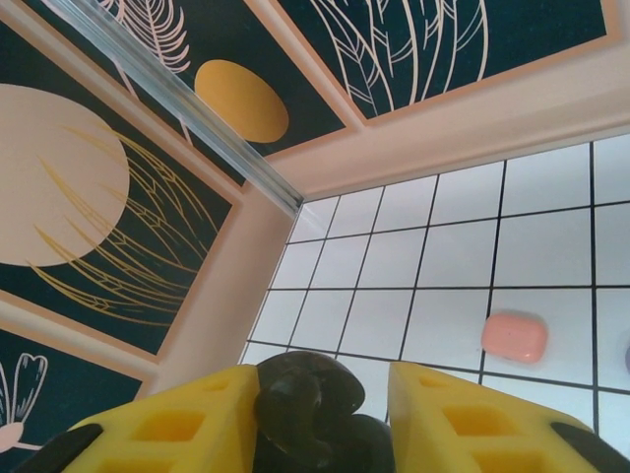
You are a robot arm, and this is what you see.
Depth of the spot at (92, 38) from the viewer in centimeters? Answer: 59.7 cm.
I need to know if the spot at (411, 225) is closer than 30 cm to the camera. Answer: No.
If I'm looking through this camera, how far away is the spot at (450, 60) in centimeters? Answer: 48.3 cm.
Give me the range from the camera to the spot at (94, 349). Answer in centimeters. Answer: 57.1 cm.
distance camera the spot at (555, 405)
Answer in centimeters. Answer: 35.3 cm.
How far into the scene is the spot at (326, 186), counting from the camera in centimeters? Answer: 79.5 cm.
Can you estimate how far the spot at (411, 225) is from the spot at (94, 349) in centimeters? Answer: 50.8 cm.
